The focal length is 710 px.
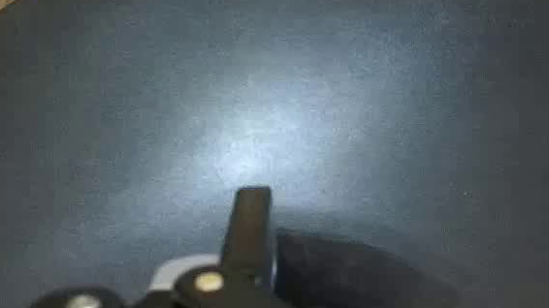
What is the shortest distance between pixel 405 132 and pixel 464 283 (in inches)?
4.90

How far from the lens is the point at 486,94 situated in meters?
0.50

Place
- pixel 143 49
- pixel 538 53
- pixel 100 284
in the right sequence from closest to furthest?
1. pixel 538 53
2. pixel 143 49
3. pixel 100 284

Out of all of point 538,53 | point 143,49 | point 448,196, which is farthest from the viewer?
point 143,49

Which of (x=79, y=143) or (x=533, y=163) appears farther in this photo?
(x=79, y=143)

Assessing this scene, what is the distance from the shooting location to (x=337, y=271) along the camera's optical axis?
559 mm

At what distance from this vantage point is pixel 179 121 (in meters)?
0.57

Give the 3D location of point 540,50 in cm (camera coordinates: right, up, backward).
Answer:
(18.8, 7.3, -48.7)

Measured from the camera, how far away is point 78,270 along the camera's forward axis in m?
0.62

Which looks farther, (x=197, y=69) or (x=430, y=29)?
(x=197, y=69)

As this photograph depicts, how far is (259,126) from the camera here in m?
0.56

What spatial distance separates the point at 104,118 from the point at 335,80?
19.3cm

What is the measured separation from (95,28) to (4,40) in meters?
0.08

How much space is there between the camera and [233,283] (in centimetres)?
12.0

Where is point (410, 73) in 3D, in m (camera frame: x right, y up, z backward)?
(0.100, 0.060, -0.515)

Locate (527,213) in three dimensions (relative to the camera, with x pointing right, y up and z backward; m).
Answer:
(0.186, -0.044, -0.510)

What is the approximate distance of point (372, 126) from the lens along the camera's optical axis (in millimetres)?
530

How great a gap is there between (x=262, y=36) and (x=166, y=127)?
0.355 feet

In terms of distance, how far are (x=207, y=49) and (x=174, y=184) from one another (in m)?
0.11

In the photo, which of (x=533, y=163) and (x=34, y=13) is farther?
(x=34, y=13)

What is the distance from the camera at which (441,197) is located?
20.69 inches

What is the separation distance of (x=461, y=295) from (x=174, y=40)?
29.7 centimetres

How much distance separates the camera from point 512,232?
1.691ft
